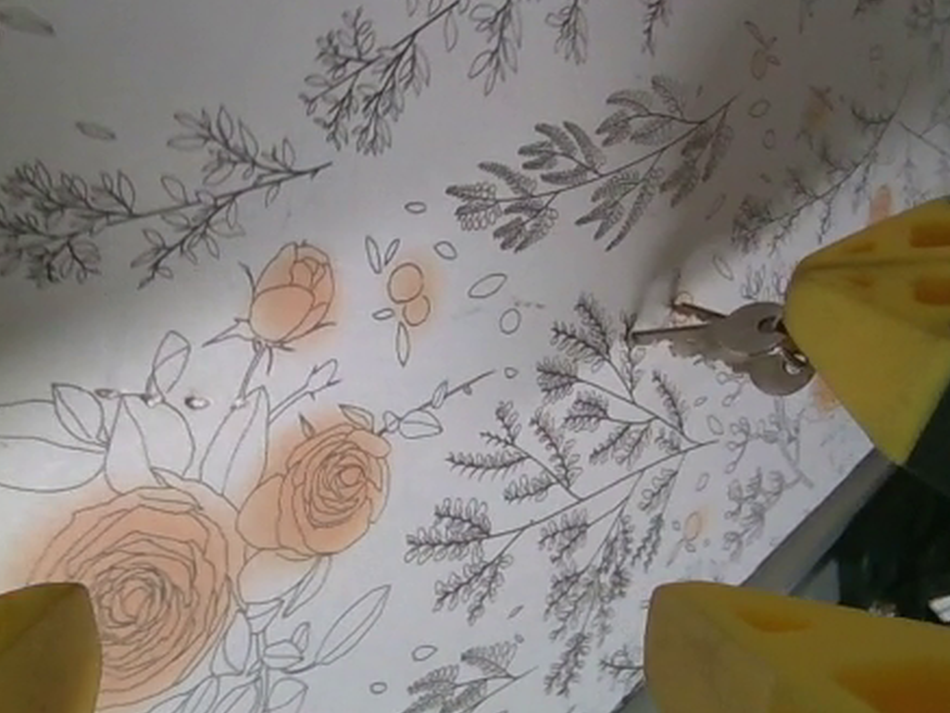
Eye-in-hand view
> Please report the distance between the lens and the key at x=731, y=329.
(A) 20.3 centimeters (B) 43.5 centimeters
(A)
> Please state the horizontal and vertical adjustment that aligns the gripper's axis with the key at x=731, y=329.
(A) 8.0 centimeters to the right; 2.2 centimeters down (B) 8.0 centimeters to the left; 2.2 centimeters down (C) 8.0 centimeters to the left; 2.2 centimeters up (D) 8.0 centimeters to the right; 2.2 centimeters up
(A)
